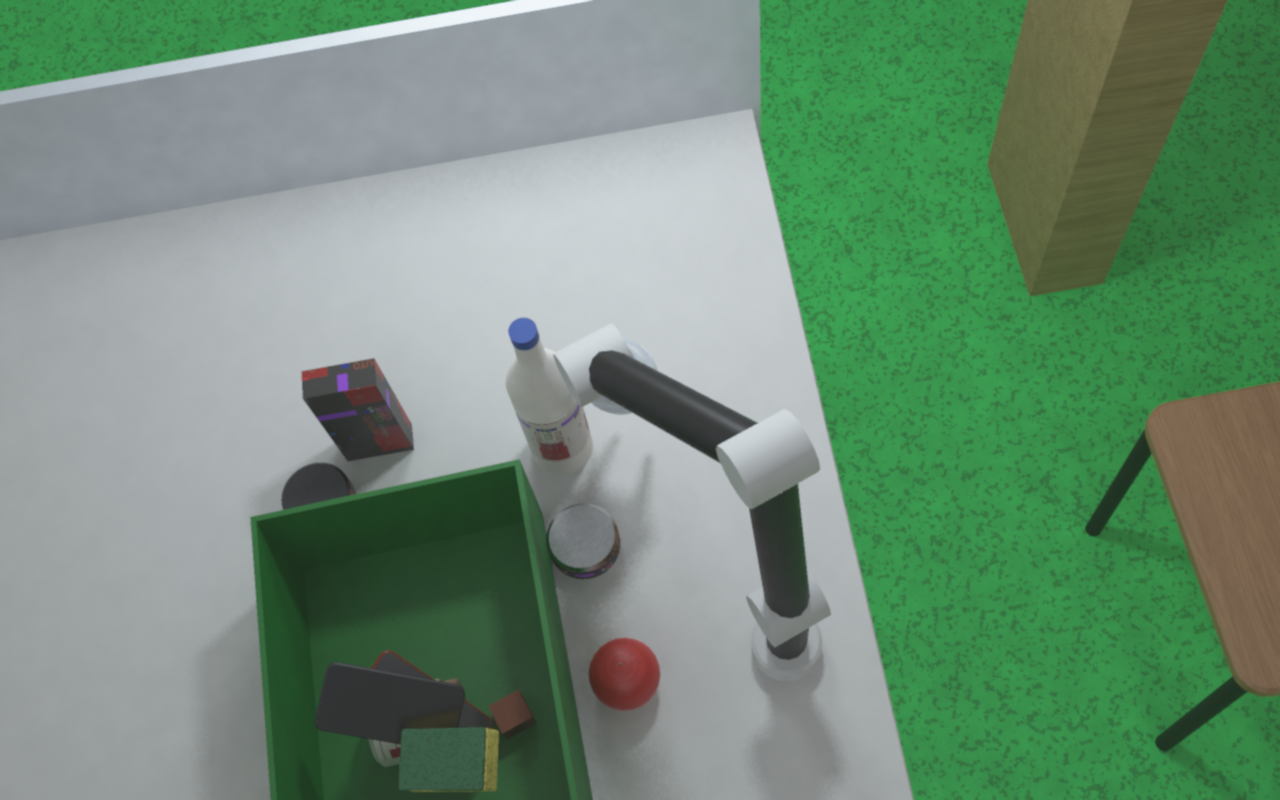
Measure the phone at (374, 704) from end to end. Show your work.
Actual span ≈ 14.5 cm
Edges: (320, 694), (459, 720)
Span in pixels = sqrt((459 - 320)^2 + (720 - 694)^2) = 141 px
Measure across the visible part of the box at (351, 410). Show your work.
Actual span ≈ 9.6 cm
Edges: (316, 417), (399, 402)
Span in pixels = sqrt((399 - 316)^2 + (417 - 402)^2) = 84 px
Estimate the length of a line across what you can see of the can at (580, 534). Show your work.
Actual span ≈ 8.8 cm
Edges: (567, 508), (600, 574)
Span in pixels = sqrt((600 - 567)^2 + (574 - 508)^2) = 74 px
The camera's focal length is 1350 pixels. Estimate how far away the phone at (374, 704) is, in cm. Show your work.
Depth = focal length * actual span / span in pixels = 1350 * 14.5 / 141 = 138.8 cm
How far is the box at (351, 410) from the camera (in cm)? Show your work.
Depth = focal length * actual span / span in pixels = 1350 * 9.6 / 84 = 154.3 cm
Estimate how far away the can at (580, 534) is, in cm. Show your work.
Depth = focal length * actual span / span in pixels = 1350 * 8.8 / 74 = 160.5 cm
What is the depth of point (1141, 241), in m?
2.639
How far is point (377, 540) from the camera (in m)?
1.587
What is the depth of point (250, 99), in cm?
169.5
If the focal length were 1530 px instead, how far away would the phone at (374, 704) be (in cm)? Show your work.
Depth = focal length * actual span / span in pixels = 1530 * 14.5 / 141 = 157.3 cm
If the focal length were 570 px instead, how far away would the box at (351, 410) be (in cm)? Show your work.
Depth = focal length * actual span / span in pixels = 570 * 9.6 / 84 = 65.1 cm
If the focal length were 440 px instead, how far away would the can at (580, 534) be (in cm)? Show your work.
Depth = focal length * actual span / span in pixels = 440 * 8.8 / 74 = 52.3 cm
